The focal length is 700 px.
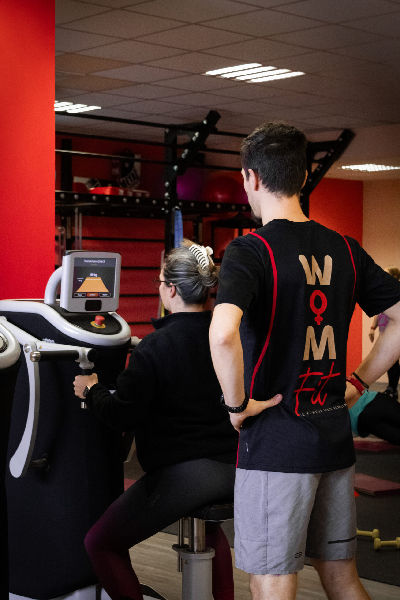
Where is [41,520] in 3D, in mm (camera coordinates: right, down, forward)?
(-528, 734, 2322)

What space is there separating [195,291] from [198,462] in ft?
1.67

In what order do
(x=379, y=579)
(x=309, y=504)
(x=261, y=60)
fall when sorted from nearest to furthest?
(x=309, y=504)
(x=379, y=579)
(x=261, y=60)

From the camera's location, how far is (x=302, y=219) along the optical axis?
5.54ft

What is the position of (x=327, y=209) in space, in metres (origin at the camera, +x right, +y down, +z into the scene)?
(1.84, -1.30, 10.02)

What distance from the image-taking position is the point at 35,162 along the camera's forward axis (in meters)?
3.06

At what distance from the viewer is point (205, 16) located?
4.14m

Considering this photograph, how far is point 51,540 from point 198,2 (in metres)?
2.98

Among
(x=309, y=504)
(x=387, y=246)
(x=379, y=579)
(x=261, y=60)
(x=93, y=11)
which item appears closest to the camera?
(x=309, y=504)

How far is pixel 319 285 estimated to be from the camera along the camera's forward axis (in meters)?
1.64

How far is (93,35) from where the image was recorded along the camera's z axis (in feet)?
14.8

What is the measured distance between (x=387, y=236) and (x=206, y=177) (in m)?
3.66

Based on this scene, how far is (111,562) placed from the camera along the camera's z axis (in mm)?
2041

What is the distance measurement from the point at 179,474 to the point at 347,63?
4024mm

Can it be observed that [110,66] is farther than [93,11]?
Yes

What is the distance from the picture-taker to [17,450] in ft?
7.22

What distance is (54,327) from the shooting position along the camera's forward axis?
2.23 m

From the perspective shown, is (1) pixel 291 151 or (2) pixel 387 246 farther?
(2) pixel 387 246

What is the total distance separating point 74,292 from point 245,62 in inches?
135

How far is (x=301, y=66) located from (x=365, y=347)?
6.17 metres

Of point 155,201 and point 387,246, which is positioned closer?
point 155,201

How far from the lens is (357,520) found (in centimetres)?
379

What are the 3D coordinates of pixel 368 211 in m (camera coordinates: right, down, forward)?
(2.55, -1.34, 10.54)
